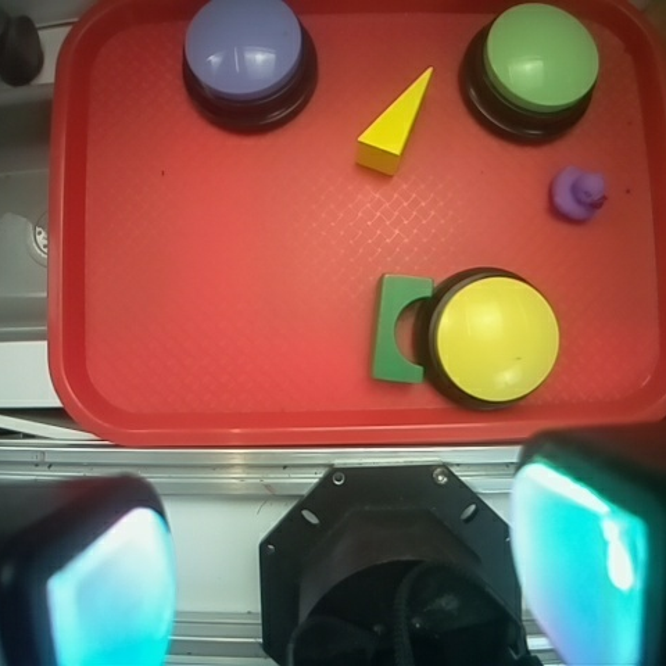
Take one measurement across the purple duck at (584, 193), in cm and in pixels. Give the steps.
Real span ≈ 3.5 cm
Edge pixels: (551, 193), (604, 193)
Span in pixels = 604 − 551 = 53 px
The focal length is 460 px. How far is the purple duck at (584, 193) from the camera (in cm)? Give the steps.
Depth = focal length × real span ÷ span in pixels = 460 × 3.5 ÷ 53 = 30.4 cm
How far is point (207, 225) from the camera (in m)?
0.317
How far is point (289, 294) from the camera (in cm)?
31.6
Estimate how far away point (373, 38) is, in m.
0.323
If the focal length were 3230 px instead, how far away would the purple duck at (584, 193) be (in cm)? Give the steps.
Depth = focal length × real span ÷ span in pixels = 3230 × 3.5 ÷ 53 = 213.3 cm
